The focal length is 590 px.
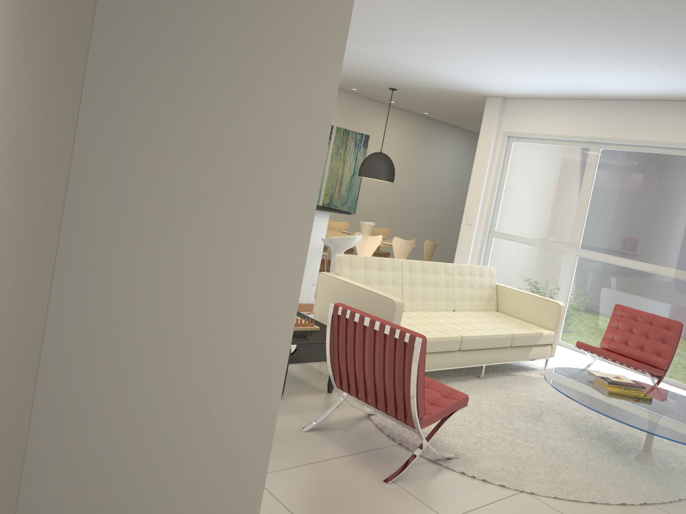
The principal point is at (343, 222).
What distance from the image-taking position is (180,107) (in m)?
1.68

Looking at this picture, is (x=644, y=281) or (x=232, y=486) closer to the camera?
(x=232, y=486)

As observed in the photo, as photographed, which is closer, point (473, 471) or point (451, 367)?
point (473, 471)

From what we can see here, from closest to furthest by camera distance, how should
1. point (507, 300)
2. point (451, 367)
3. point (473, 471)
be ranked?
point (473, 471) → point (451, 367) → point (507, 300)

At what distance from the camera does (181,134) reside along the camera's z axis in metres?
1.70

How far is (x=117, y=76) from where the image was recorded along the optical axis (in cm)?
156

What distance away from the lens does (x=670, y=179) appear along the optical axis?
270 inches

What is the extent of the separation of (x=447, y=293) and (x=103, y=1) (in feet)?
16.6

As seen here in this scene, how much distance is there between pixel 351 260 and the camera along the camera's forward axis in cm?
527

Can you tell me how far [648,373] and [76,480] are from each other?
212 inches

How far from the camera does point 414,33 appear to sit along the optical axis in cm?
613

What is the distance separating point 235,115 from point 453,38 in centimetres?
474

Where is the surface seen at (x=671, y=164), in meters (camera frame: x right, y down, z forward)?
(3.81, -0.67, 6.88)

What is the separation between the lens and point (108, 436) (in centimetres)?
171

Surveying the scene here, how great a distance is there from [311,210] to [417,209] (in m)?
10.5

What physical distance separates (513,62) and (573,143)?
6.08 ft

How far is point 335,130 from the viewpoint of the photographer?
10661mm

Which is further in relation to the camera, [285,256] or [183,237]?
[285,256]

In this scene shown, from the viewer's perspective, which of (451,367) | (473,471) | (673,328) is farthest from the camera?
(673,328)

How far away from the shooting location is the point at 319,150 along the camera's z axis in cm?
203

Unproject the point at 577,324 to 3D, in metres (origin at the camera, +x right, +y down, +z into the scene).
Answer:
(2.98, 1.31, 7.52)

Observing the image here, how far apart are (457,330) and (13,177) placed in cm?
412

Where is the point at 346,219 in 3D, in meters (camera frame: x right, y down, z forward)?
(0.07, -0.05, 11.21)
